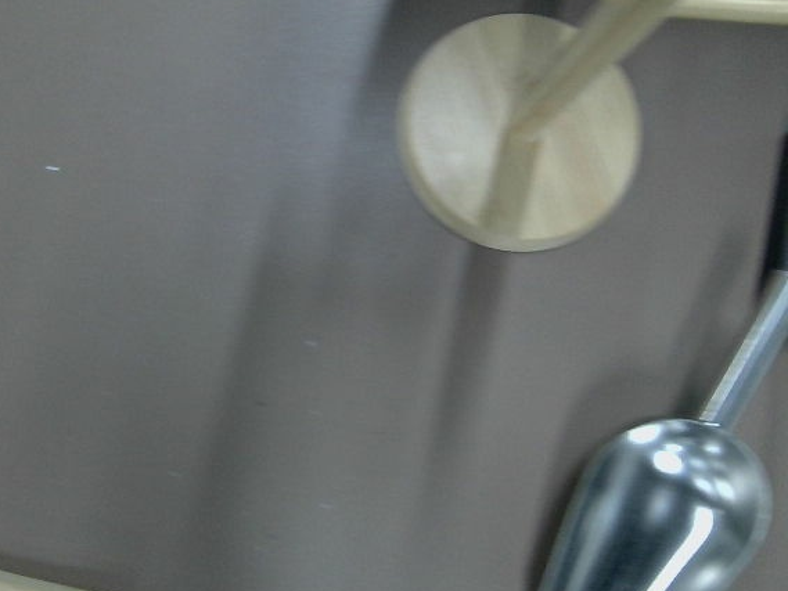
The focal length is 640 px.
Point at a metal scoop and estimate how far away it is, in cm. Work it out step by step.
Position in the image: (666, 521)
Edge pixels: (632, 429), (761, 542)
Size in pixels = sqrt((761 - 632)**2 + (542 - 429)**2) = 171 px
Physical size ~ 9.3 cm
Depth = focal length * physical size / size in pixels = 640 * 9.3 / 171 = 34.8 cm
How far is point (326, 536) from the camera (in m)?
0.356
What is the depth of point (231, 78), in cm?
38.7
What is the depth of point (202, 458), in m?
0.356
